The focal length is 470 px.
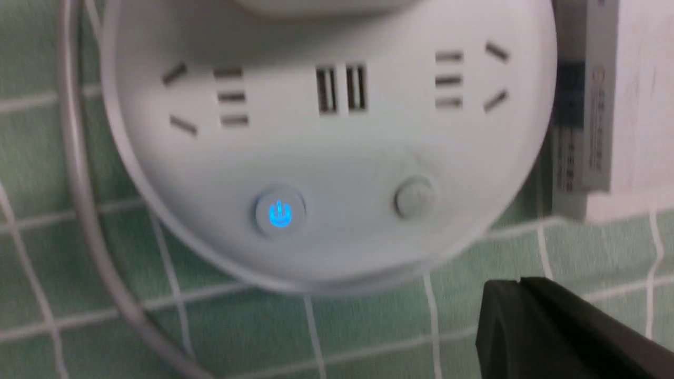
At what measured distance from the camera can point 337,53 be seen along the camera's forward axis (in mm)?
135

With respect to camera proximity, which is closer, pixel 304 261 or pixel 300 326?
pixel 304 261

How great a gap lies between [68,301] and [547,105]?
18.2 cm

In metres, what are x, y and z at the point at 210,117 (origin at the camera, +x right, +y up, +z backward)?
(-0.037, 0.022, -0.136)

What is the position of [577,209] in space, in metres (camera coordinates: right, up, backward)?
(0.081, -0.005, -0.162)

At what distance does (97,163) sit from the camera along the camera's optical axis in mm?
167

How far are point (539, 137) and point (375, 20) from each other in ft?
0.212

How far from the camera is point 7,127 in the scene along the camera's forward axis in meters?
0.161

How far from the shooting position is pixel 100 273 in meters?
0.169

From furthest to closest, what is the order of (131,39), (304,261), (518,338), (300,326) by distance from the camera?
(300,326), (304,261), (131,39), (518,338)

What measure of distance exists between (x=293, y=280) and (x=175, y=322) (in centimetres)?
6.1

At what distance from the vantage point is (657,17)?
13.5 centimetres

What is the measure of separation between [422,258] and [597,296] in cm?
9.6

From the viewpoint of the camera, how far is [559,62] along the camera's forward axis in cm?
15.5

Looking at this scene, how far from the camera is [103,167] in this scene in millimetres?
168

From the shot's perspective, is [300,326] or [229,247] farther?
[300,326]

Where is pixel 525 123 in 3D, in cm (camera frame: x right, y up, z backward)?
(5.8, 2.2, -14.9)

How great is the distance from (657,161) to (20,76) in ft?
0.673

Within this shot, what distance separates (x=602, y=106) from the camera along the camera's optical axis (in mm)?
143

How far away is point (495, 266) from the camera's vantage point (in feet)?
0.632

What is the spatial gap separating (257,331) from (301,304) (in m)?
0.021

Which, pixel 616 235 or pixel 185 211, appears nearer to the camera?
pixel 185 211

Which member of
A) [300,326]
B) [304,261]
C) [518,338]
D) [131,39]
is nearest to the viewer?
[518,338]
